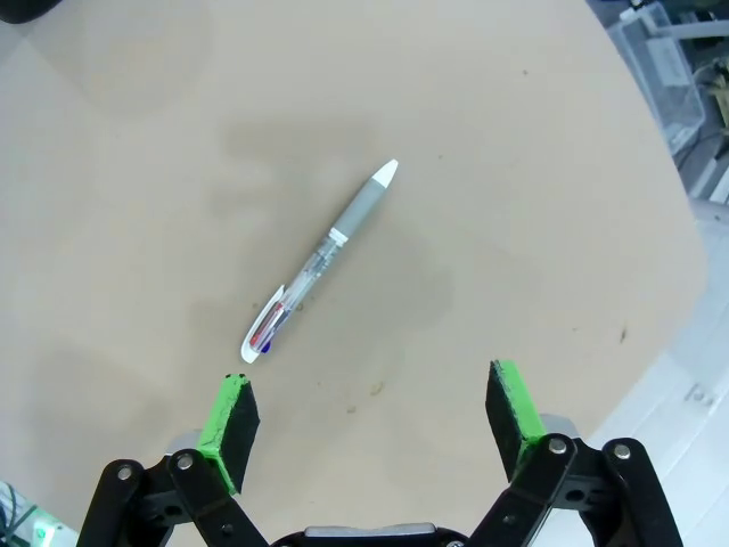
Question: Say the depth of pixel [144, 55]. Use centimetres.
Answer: 18 cm.

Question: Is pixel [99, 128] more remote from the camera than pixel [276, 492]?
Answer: No.

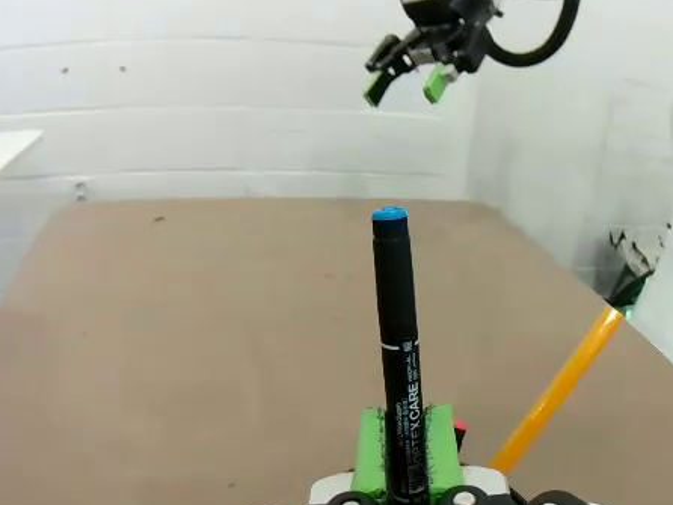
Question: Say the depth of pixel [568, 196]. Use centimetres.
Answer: 184 cm.

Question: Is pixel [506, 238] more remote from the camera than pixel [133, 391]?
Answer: Yes.

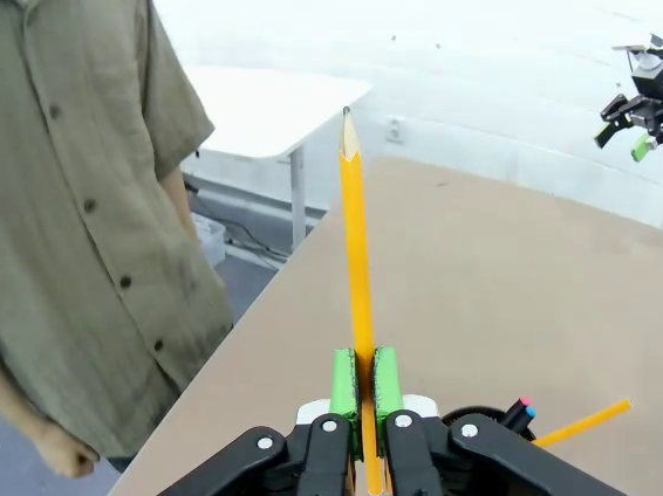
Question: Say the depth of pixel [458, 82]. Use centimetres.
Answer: 147 cm.

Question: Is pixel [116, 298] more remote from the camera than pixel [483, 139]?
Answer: No.

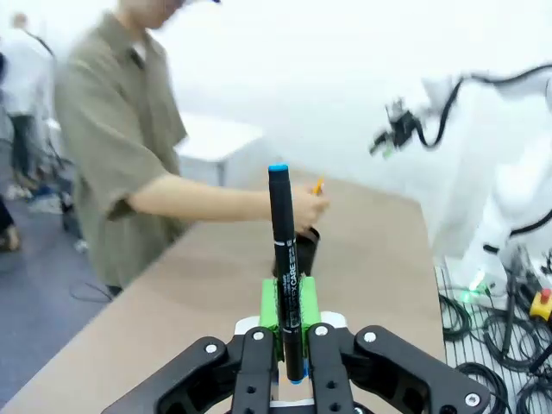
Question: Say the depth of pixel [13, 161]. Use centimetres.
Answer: 199 cm.

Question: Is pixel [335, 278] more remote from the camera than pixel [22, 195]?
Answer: No.

